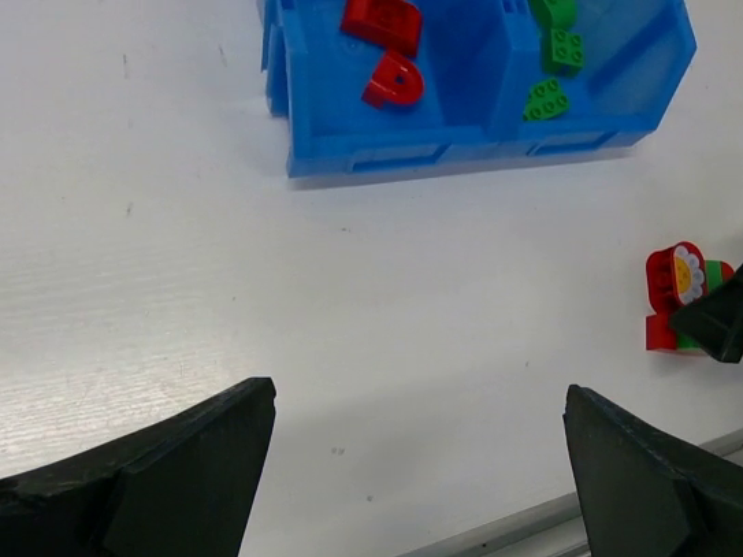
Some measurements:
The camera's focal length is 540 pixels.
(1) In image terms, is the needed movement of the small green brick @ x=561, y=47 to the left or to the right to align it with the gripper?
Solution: left
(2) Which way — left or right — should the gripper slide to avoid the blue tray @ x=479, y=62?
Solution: left
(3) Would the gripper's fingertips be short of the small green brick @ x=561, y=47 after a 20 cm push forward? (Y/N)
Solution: Y
